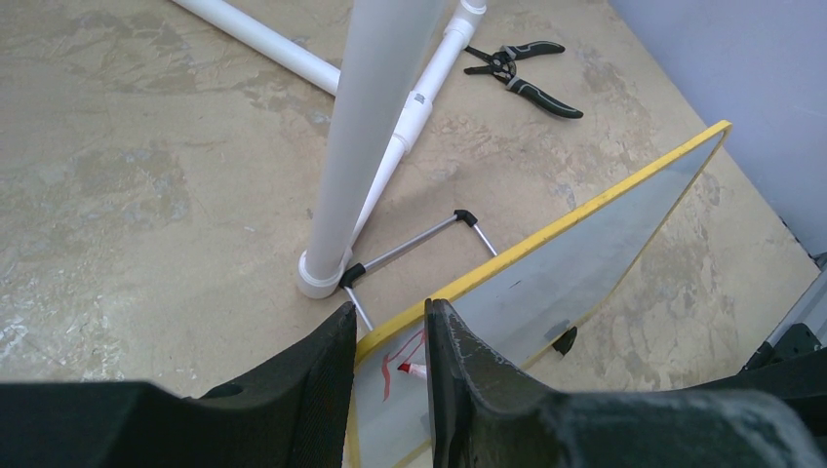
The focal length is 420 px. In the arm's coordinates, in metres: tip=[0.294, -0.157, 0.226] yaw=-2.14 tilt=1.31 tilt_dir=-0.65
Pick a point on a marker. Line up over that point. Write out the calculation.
Marker: at (414, 372)
Going straight down, the gripper lands at: (394, 309)
Error right in the picture ≈ 0.021 m
Error up in the picture ≈ -0.015 m
Picture right, in the arm's axes = (cos(yaw), sin(yaw)) = (cos(-2.14), sin(-2.14)) = (-0.539, -0.842)
Picture up, in the arm's axes = (-sin(yaw), cos(yaw)) = (0.842, -0.539)
Move = error right × picture right + error up × picture up = 0.021 × (-0.539, -0.842) + (-0.015) × (0.842, -0.539) = (-0.024, -0.010) m
Goal = tip + move = (0.294, -0.157) + (-0.024, -0.010) = (0.270, -0.167) m
Length of the move = √((-0.024)² + (-0.010)²) = 0.026 m
Lined up before moving (within 0.02 m)? 0.026 ≥ 0.02, so no
